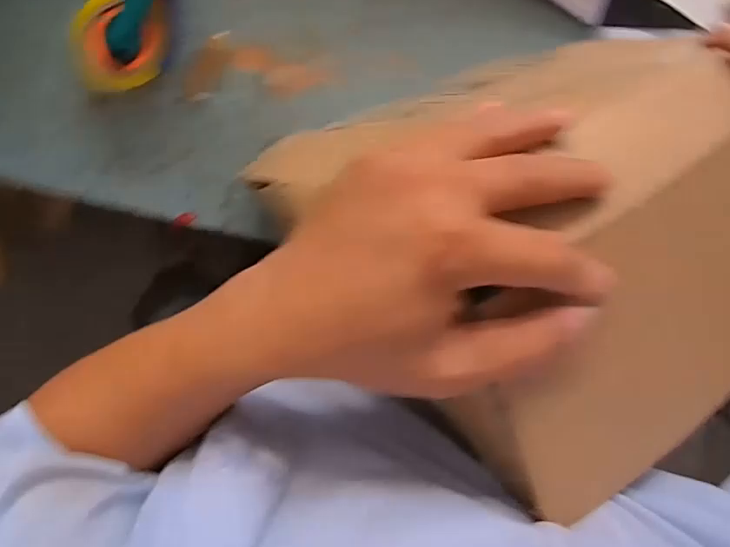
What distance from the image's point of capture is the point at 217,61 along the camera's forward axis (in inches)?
22.15

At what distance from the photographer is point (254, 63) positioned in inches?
22.80

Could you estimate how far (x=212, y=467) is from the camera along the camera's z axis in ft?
0.829

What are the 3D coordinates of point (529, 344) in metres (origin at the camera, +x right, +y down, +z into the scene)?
(0.063, 0.028, 0.198)

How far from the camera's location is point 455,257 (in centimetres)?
18.0

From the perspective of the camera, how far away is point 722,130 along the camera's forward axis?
0.249 metres

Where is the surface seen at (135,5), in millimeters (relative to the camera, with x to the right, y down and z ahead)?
(-235, -269, 456)

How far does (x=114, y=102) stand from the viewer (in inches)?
20.79

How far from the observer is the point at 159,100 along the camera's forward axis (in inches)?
21.62

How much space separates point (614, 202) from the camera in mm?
228

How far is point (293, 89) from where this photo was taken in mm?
600

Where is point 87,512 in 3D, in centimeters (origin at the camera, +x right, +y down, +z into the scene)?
(-14.0, 12.6, 22.6)

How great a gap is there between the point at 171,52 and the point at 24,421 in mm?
433
